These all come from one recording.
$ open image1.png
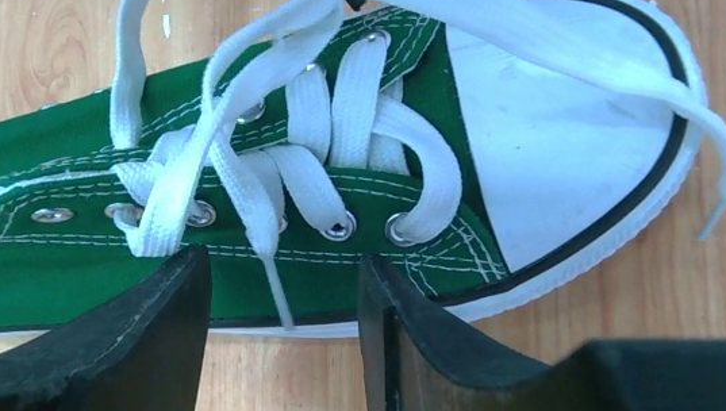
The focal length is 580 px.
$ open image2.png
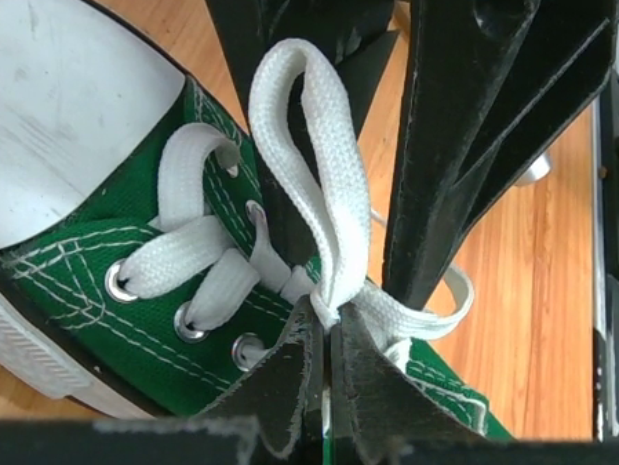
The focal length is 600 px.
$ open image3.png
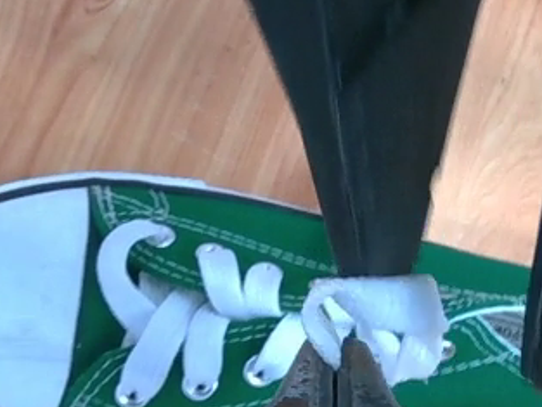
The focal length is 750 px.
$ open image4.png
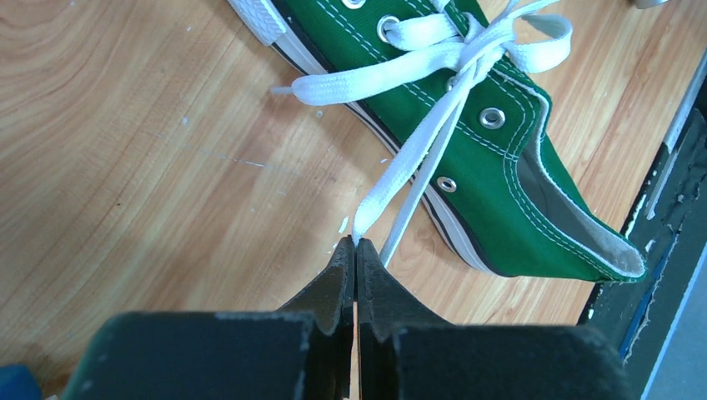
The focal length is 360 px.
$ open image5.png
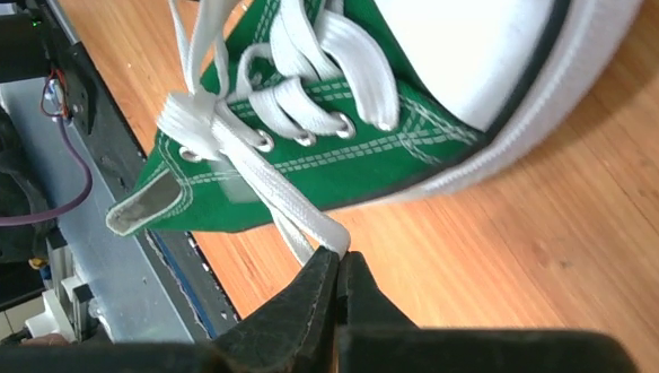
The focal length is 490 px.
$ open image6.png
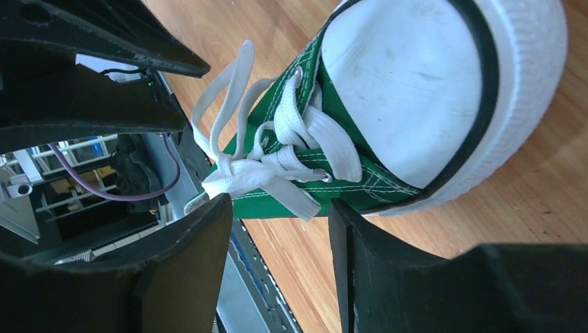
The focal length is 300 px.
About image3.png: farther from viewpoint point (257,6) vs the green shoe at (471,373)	the green shoe at (471,373)
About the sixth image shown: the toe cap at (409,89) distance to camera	8.8 centimetres
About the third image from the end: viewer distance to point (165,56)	13.7 centimetres
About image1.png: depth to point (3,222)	13.4 centimetres
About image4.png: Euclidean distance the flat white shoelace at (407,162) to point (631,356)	31.8 centimetres
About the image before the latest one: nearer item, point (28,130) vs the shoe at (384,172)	the shoe at (384,172)
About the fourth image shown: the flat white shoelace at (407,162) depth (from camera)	13.0 centimetres
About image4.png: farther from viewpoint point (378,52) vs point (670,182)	point (670,182)
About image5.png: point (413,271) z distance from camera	20.9 centimetres
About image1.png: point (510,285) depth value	15.2 centimetres
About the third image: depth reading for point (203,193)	24.6 centimetres
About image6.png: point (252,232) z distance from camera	37.6 centimetres
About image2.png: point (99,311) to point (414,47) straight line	8.3 centimetres
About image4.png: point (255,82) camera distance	15.3 centimetres
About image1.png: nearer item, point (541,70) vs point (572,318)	point (541,70)
